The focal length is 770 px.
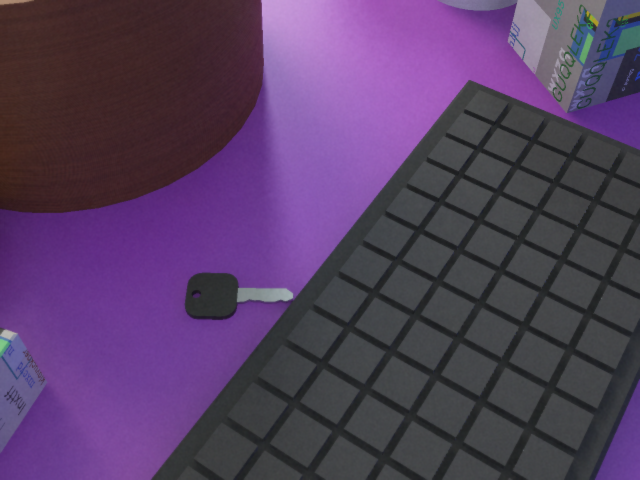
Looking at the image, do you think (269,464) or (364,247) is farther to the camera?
(364,247)

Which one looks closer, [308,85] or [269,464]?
[269,464]

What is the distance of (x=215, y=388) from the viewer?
30.4 centimetres

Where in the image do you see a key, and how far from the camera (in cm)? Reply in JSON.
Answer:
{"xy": [225, 296], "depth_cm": 32.6}

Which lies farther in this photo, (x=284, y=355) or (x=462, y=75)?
(x=462, y=75)

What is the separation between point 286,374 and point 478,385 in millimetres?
71

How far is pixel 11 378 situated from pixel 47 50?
12.0cm

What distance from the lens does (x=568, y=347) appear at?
0.30 metres

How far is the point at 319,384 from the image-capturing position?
28.6 centimetres

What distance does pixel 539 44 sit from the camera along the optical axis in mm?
401

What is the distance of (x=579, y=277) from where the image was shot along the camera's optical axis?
31.6 centimetres

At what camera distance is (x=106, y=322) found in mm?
322

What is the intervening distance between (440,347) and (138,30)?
6.57 inches

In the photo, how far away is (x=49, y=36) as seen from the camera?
279 millimetres

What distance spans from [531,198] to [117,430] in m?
0.20

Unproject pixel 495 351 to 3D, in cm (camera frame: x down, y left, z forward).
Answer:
(4.3, -6.7, 29.5)

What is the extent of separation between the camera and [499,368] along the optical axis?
0.965ft

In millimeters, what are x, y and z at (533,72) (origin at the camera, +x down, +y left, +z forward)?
(-90, -114, 414)
